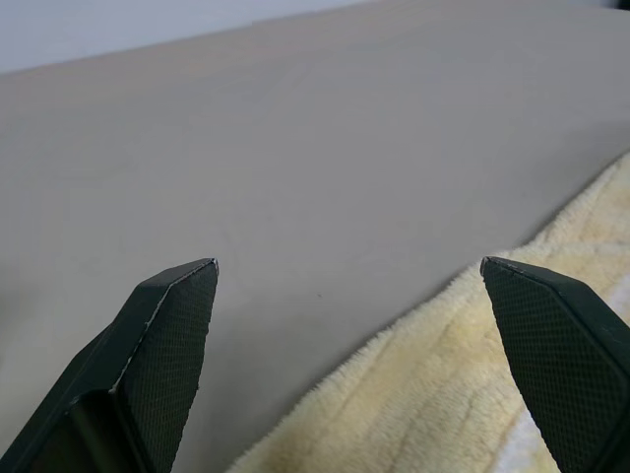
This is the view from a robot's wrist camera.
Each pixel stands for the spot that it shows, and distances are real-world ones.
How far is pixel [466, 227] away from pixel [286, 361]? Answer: 4.9 in
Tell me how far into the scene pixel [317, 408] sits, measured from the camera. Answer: 5.4 in
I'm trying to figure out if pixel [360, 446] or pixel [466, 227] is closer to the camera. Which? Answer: Pixel [360, 446]
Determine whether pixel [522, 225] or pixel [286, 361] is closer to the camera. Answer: Pixel [286, 361]
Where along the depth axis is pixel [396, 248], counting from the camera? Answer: 8.1 in
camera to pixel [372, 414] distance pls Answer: 5.3 in
